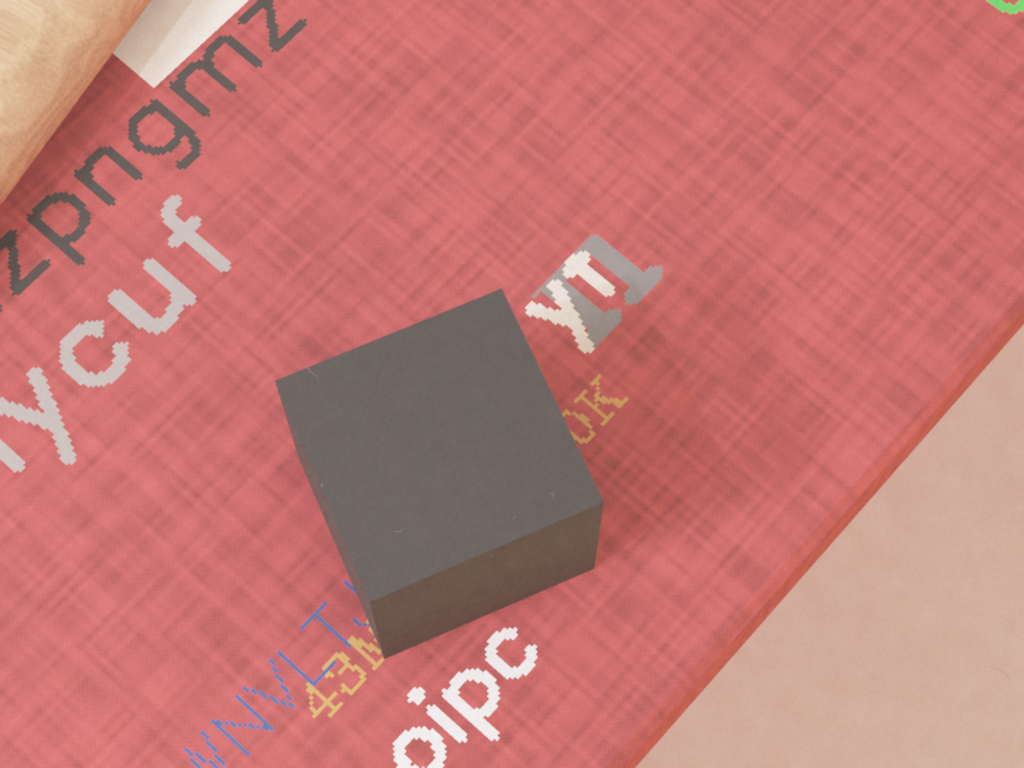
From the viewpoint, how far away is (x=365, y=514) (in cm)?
33.0

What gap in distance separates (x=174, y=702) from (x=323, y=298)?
80mm

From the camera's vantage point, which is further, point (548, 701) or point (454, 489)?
point (548, 701)

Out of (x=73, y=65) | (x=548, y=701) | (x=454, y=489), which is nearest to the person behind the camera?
(x=454, y=489)

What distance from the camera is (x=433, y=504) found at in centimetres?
33.1

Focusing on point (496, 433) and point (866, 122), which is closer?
point (496, 433)

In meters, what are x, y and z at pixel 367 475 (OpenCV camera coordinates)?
(-0.023, 0.015, 0.332)

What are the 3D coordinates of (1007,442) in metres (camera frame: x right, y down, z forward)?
(0.251, 0.030, 1.044)

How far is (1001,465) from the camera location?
1040mm

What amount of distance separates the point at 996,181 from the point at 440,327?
122 millimetres

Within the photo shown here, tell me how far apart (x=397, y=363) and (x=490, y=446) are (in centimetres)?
2.1

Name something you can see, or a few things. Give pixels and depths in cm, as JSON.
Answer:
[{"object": "block", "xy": [444, 471], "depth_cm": 33.3}]

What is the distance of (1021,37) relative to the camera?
0.407 metres

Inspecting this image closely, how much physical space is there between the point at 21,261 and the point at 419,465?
0.103 m

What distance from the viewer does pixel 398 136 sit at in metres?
0.399

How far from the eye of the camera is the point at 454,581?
336 millimetres

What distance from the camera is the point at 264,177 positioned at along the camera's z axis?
396 millimetres

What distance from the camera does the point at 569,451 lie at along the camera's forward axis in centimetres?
33.4
